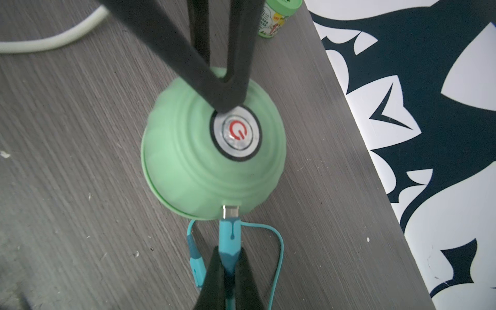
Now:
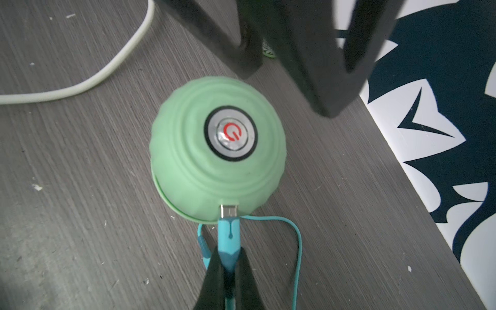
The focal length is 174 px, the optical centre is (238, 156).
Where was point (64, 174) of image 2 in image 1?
[38, 142]
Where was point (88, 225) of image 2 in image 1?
[69, 198]
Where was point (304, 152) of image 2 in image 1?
[290, 135]
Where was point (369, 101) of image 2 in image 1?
[347, 92]
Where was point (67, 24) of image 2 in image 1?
out of view
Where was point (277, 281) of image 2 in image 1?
[262, 251]
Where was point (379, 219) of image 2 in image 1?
[348, 198]
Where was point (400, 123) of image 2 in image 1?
[372, 115]
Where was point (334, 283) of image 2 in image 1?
[309, 252]
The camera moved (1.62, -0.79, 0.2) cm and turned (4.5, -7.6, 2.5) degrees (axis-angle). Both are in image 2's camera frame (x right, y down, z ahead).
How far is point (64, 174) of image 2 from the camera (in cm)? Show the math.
Same point in image 1: (38, 142)
Lens distortion: small
With the camera's turn undone = (38, 142) rotated by (-4.5, 7.6, -2.5) degrees = (85, 164)
Parallax in x = 85 - 64 = 21 px
Pixels from centre = 85 - 238 = -153 px
Depth = (focal length * move right - pixels from centre * move ahead) / parallax = (174 * 1.62 - (-153) * 0.2) / 21 = (281.88 - (-30.6)) / 21 = 312.48 / 21 = 14.9 cm
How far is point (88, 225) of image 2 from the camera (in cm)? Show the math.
Same point in image 1: (69, 198)
Lens distortion: small
With the camera's turn undone = (69, 198) rotated by (-4.5, 7.6, -2.5) degrees = (108, 214)
Parallax in x = 108 - 88 = 20 px
Pixels from centre = 108 - 238 = -130 px
Depth = (focal length * move right - pixels from centre * move ahead) / parallax = (174 * 1.62 - (-130) * 0.2) / 20 = (281.88 - (-26)) / 20 = 307.88 / 20 = 15.4 cm
